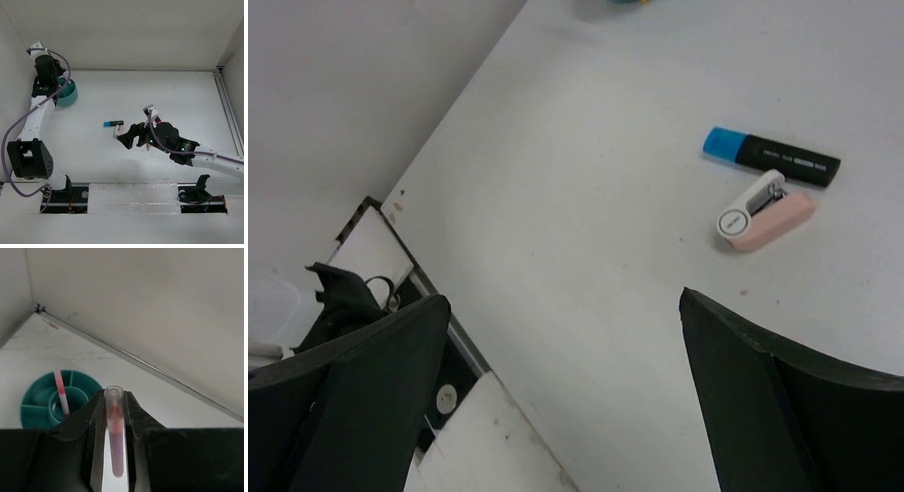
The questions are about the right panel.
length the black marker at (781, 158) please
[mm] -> ~105 mm
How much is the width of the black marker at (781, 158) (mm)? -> ~24 mm
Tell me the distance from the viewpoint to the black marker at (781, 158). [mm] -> ~314 mm
